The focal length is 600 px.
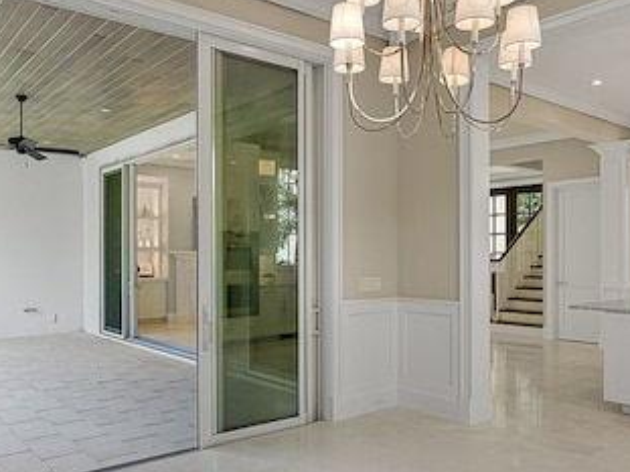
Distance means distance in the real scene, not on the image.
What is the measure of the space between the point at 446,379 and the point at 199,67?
3.01 metres

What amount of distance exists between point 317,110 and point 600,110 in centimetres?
482

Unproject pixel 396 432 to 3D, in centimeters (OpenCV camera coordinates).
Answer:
(60, 146, 439)

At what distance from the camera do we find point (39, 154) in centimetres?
819

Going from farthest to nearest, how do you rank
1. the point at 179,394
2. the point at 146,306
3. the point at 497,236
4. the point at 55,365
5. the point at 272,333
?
the point at 497,236, the point at 146,306, the point at 55,365, the point at 179,394, the point at 272,333

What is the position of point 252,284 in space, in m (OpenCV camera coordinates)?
(-0.46, 0.37, 4.46)

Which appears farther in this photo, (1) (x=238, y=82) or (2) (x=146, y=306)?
(2) (x=146, y=306)

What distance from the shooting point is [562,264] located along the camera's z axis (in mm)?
9402

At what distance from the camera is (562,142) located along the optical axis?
31.3 ft

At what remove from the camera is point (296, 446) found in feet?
13.5

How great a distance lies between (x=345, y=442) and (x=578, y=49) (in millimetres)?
4250

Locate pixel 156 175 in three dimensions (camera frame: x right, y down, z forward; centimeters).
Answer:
(-296, -112, 1147)

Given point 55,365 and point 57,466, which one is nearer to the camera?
point 57,466

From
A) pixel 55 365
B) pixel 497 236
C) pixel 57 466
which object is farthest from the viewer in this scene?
pixel 497 236

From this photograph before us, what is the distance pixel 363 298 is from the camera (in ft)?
16.3

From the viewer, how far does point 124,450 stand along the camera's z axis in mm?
4101

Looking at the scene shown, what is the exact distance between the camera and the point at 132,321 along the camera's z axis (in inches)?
372

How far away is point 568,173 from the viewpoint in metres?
9.44

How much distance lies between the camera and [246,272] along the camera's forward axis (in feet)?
14.5

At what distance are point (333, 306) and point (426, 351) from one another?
0.91 m

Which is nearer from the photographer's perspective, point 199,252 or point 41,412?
point 199,252

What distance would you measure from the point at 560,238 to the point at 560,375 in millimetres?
3512

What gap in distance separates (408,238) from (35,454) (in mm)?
3252
